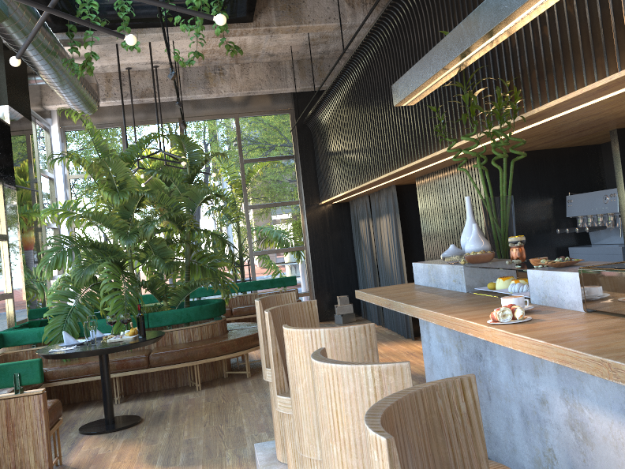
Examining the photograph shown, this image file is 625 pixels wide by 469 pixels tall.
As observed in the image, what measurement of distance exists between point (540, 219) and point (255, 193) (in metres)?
6.78

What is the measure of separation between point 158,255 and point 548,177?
4531 mm

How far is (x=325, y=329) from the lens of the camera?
2563 millimetres

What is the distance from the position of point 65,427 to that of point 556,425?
4.94 metres

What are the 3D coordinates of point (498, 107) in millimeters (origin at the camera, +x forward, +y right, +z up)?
(4204, 1133, 773)

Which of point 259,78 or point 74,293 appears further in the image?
point 259,78

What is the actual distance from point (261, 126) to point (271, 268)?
2.52 m

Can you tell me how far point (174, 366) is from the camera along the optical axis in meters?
7.36

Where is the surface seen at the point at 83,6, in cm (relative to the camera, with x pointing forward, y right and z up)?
(712, -233, 231)

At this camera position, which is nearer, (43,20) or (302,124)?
(43,20)

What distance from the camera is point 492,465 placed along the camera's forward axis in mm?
2097

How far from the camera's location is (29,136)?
28.1ft

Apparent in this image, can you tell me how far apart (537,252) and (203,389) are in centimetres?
372

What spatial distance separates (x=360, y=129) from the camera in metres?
8.69

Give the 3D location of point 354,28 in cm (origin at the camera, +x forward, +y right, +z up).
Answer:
(853, 52, 255)

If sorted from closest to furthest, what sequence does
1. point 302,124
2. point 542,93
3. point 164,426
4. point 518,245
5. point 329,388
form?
1. point 329,388
2. point 518,245
3. point 542,93
4. point 164,426
5. point 302,124

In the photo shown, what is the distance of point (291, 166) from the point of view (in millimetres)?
12459

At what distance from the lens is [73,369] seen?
720 centimetres

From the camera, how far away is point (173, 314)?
7851 mm

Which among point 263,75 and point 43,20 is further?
point 263,75

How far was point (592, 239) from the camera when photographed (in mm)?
6255

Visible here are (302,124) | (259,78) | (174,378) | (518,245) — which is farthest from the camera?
(302,124)

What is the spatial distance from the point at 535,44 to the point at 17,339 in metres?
6.10
